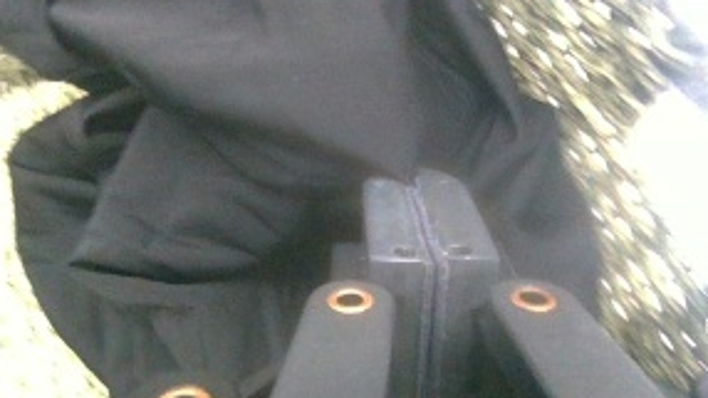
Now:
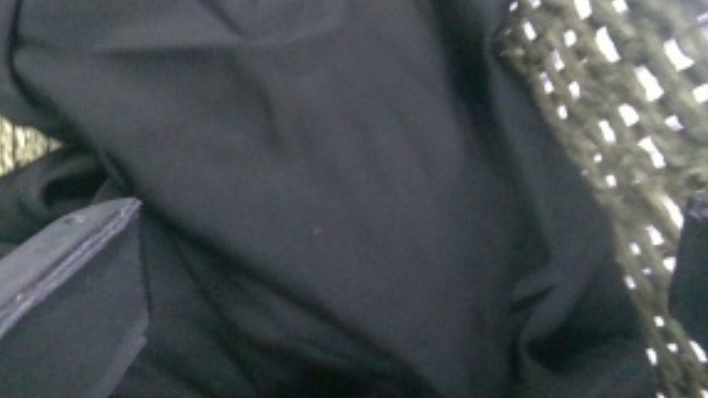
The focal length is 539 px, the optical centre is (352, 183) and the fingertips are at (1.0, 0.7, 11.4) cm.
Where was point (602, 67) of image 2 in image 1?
[533, 3]
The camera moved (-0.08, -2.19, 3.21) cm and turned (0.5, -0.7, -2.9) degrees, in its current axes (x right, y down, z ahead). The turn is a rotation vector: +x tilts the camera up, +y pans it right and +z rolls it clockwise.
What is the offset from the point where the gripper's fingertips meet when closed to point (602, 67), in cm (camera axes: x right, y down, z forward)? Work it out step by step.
In image 1: (533, 3)
Lens distortion: small
Corrected for the turn = (533, 3) rotated by (-0.5, 0.7, 2.9) degrees = (549, 17)
Disparity in x = 549 - 602 = -53 px
Pixels from centre = 549 - 352 = 197 px
Depth = (focal length * move right - pixels from centre * move ahead) / disparity = (539 * (-0.08) - 197 * 3.21) / (-53) = (-43.12 - 632.37) / (-53) = -675.49 / (-53) = 12.7 cm
Right of the camera = (x - centre x) * depth / focal length = (602 - 352) * 12.7 / 539 = 5.9 cm
Down from the camera = (y - centre y) * depth / focal length = (67 - 183) * 12.7 / 539 = -2.7 cm
Offset = (right, down, depth) - fingertips = (5.9, -2.7, 12.7) - (1.0, 0.7, 11.4) = (4.9, -3.4, 1.3) cm
If I closed now, would that point be between the fingertips? no
